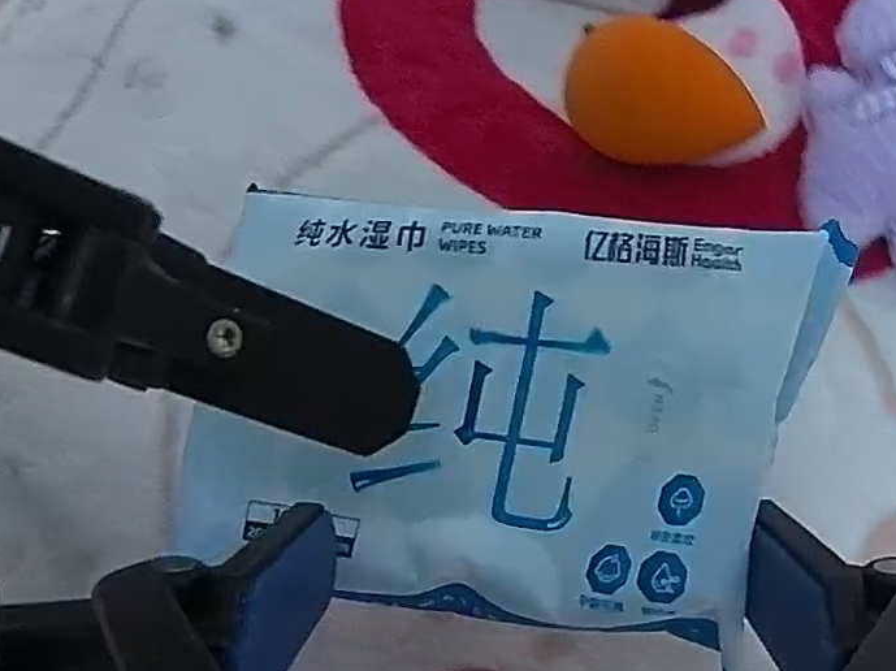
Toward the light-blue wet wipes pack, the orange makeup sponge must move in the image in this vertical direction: down.
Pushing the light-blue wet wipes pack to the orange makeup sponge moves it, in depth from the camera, farther
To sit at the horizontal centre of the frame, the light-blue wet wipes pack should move left.
